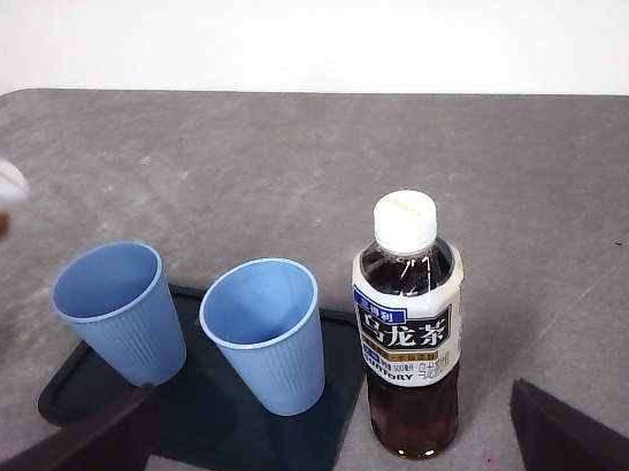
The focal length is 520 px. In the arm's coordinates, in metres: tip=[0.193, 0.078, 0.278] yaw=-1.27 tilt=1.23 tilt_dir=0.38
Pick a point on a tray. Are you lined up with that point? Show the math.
Tray: at (85, 396)
Going straight down, the gripper lands: below the image
Error right in the image ≈ -0.264 m
Error up in the image ≈ 0.192 m
Image right, in the arm's axes = (cos(yaw), sin(yaw)) = (cos(-1.27), sin(-1.27)) = (0.296, -0.955)
Image up, in the arm's axes = (-sin(yaw), cos(yaw)) = (0.955, 0.296)
Move = error right × image right + error up × image up = -0.264 × (0.296, -0.955) + 0.192 × (0.955, 0.296) = (0.105, 0.309) m
New position = tip + move = (0.193, 0.078) + (0.105, 0.309) = (0.298, 0.387) m
Length of the move = √(0.105² + 0.309²) = 0.326 m
Lined up (within 0.02 m)? 0.326 ≥ 0.02, so no
